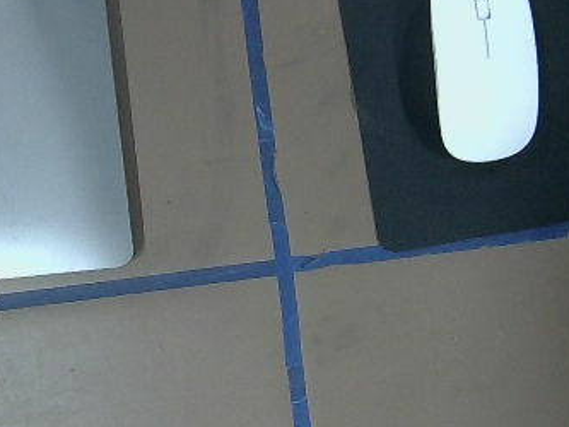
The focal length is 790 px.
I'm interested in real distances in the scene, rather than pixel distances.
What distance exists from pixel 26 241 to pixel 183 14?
16.5cm

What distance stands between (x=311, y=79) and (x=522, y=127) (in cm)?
12.5

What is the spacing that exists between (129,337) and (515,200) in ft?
0.818

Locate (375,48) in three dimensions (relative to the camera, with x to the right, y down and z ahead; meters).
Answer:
(0.054, -0.098, 0.488)

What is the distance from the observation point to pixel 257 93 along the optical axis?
48.4 cm

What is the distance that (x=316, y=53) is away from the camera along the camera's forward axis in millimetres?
486

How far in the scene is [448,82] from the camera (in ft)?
1.533

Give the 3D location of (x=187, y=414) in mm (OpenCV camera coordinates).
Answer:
(-60, 124, 483)

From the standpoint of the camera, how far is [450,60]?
46.7cm

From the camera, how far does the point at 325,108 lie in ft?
1.596

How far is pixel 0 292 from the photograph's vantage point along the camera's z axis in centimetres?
47.5

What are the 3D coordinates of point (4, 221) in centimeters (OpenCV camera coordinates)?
(-16.9, 0.4, 47.1)

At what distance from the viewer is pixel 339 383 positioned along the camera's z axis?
48.8 cm

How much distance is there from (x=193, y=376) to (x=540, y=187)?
24.0 cm

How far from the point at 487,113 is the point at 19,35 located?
0.277m

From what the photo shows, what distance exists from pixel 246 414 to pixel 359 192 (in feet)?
0.503

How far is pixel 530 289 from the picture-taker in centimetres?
49.4

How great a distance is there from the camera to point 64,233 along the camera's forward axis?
473 mm
